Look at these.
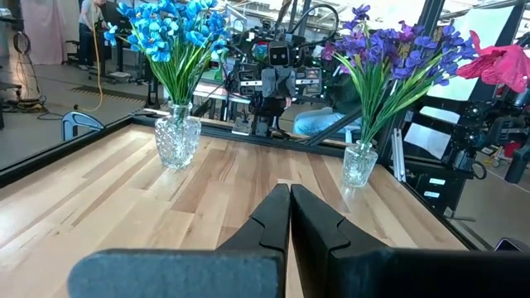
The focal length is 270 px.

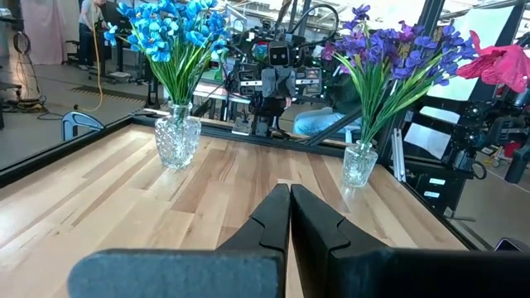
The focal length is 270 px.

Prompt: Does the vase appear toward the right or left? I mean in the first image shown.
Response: right

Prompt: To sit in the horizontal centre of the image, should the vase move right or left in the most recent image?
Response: left

